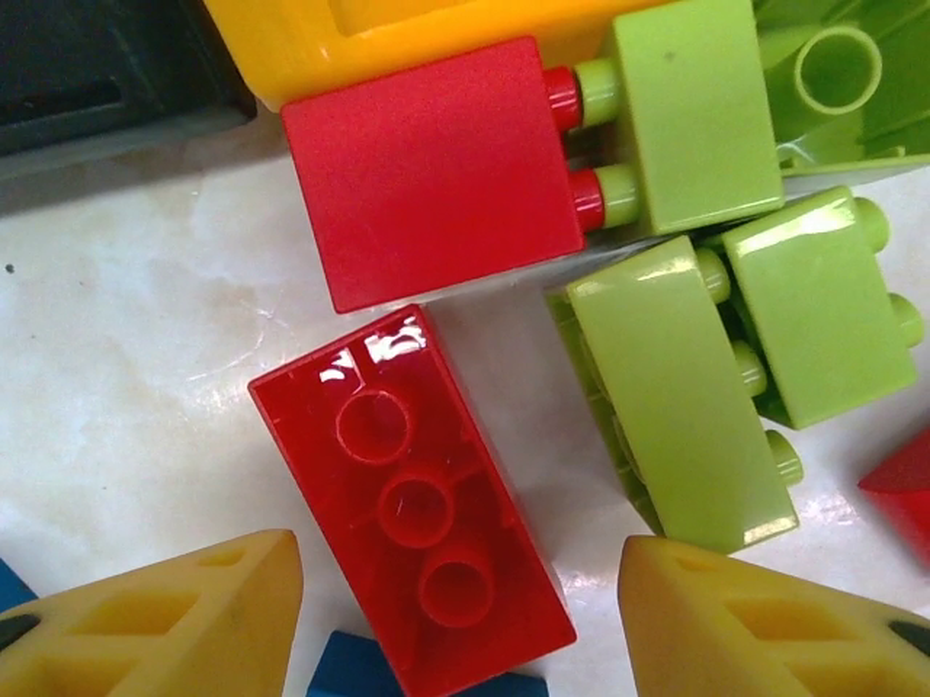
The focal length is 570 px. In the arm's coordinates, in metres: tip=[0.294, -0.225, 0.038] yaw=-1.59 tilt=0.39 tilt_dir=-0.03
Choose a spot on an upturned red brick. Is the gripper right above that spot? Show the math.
Upturned red brick: at (416, 510)
Spot straight below the gripper: (460, 554)
Error right in the picture ≈ -0.008 m
Error up in the picture ≈ 0.007 m
Picture right, in the arm's axes = (cos(yaw), sin(yaw)) = (cos(-1.59), sin(-1.59)) = (-0.019, -1.000)
Picture up, in the arm's axes = (-sin(yaw), cos(yaw)) = (1.000, -0.019)
Move = error right × picture right + error up × picture up = -0.008 × (-0.019, -1.000) + 0.007 × (1.000, -0.019) = (0.007, 0.008) m
New position = tip + move = (0.294, -0.225) + (0.007, 0.008) = (0.301, -0.217) m
Distance to move = √(0.007² + 0.008²) = 0.011 m
Lined up (within 0.02 m)? 0.011 < 0.02, so yes
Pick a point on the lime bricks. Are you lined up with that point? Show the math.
Lime bricks: at (676, 392)
Spot straight below the gripper: (460, 554)
Error right in the picture ≈ 0.032 m
Error up in the picture ≈ 0.029 m
Picture right, in the arm's axes = (cos(yaw), sin(yaw)) = (cos(-1.59), sin(-1.59)) = (-0.019, -1.000)
Picture up, in the arm's axes = (-sin(yaw), cos(yaw)) = (1.000, -0.019)
Move = error right × picture right + error up × picture up = 0.032 × (-0.019, -1.000) + 0.029 × (1.000, -0.019) = (0.028, -0.033) m
New position = tip + move = (0.294, -0.225) + (0.028, -0.033) = (0.322, -0.258) m
Distance to move = √(0.028² + (-0.033)²) = 0.043 m
Lined up (within 0.02 m)? 0.043 ≥ 0.02, so no
